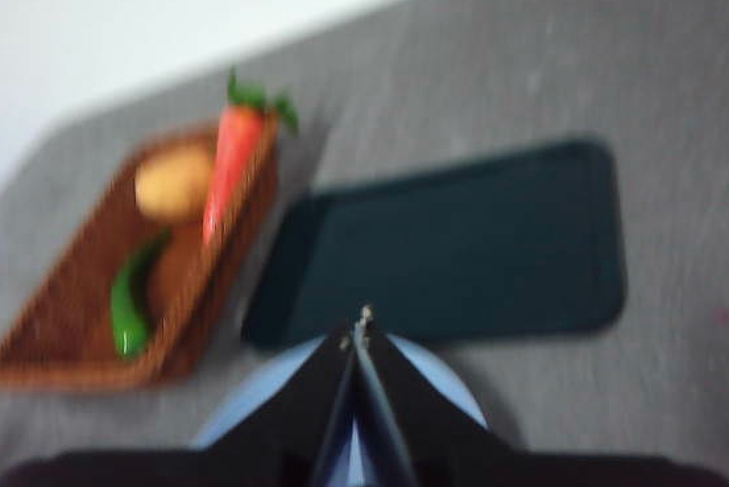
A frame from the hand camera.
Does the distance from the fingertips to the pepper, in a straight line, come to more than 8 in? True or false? true
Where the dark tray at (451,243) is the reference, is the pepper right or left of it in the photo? left
